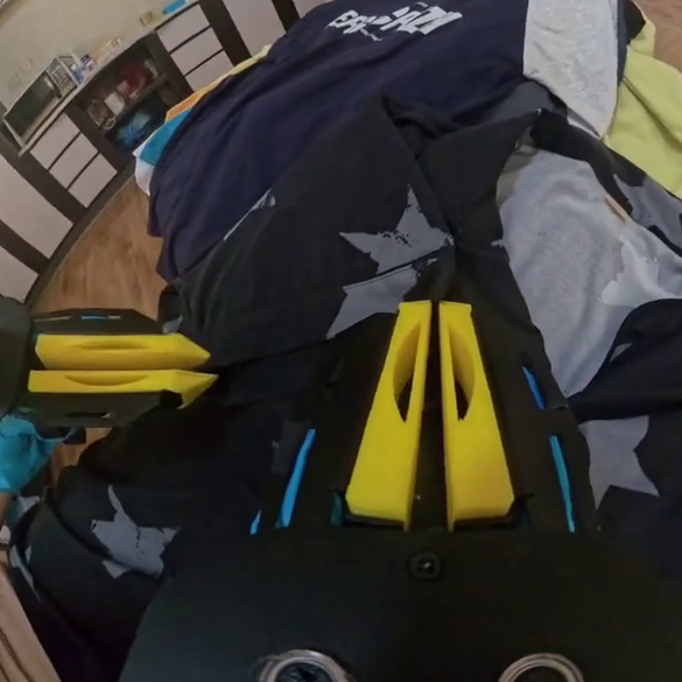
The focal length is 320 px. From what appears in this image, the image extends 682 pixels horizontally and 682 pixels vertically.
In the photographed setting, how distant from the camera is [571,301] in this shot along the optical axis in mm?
158

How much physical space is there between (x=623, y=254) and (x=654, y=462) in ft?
0.418

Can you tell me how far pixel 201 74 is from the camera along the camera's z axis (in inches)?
72.59

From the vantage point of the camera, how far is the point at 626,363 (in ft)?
0.423

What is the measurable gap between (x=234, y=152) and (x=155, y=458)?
0.964 feet

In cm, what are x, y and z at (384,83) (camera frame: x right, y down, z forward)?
(2.9, -24.9, 25.6)

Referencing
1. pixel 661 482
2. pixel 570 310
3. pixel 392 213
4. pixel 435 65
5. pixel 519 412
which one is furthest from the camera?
pixel 435 65

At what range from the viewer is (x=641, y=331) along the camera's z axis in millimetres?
130

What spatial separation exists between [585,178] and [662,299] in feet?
0.334

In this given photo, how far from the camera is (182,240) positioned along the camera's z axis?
1.135 feet

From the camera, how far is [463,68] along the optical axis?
22.2 cm

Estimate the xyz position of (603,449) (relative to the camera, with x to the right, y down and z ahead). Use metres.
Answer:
(0.124, 0.058, 0.121)

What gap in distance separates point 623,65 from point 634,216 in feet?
0.614

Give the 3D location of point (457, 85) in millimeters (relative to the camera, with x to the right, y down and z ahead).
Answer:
(93, -229, 222)

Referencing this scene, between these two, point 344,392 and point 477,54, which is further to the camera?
point 477,54

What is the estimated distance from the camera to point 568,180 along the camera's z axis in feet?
0.553

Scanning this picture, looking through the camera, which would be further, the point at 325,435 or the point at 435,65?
the point at 435,65

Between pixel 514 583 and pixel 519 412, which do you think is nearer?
pixel 514 583

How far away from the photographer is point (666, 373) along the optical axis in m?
0.113

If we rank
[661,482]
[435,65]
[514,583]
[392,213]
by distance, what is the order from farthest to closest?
1. [435,65]
2. [392,213]
3. [661,482]
4. [514,583]

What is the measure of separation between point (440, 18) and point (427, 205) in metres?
0.309

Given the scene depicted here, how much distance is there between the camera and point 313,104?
0.286 m

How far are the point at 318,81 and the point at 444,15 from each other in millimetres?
179
